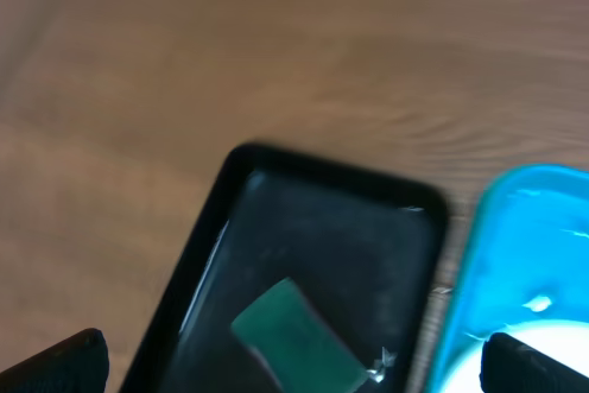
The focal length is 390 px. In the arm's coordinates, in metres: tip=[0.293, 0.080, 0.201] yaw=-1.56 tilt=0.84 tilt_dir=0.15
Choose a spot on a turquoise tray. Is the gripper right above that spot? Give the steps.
Turquoise tray: pixel (552, 262)
Going straight down, the gripper lands at: (336, 360)
Gap right in the image: about 0.162 m
Gap up in the image: about 0.067 m
Image right, in the arm's axes = (cos(yaw), sin(yaw)) = (cos(-1.56), sin(-1.56)) = (0.011, -1.000)
Image up, in the arm's axes = (-sin(yaw), cos(yaw)) = (1.000, 0.011)
Move = gap right * image right + gap up * image up = 0.162 * (0.011, -1.000) + 0.067 * (1.000, 0.011) = (0.069, -0.161) m
Goal = tip + move = (0.293, 0.080) + (0.069, -0.161) = (0.362, -0.081) m
Distance to move = sqrt(0.069^2 + (-0.161)^2) = 0.175 m
Lined up (within 0.02 m)? 0.175 >= 0.02, so no
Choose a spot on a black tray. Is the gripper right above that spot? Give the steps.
Black tray: pixel (329, 224)
Going straight down, the gripper lands at: (336, 360)
Gap right in the image: about -0.002 m
Gap up in the image: about 0.106 m
Image right, in the arm's axes = (cos(yaw), sin(yaw)) = (cos(-1.56), sin(-1.56)) = (0.011, -1.000)
Image up, in the arm's axes = (-sin(yaw), cos(yaw)) = (1.000, 0.011)
Move = gap right * image right + gap up * image up = -0.002 * (0.011, -1.000) + 0.106 * (1.000, 0.011) = (0.106, 0.003) m
Goal = tip + move = (0.293, 0.080) + (0.106, 0.003) = (0.399, 0.083) m
Distance to move = sqrt(0.106^2 + 0.003^2) = 0.106 m
Lined up (within 0.02 m)? 0.106 >= 0.02, so no
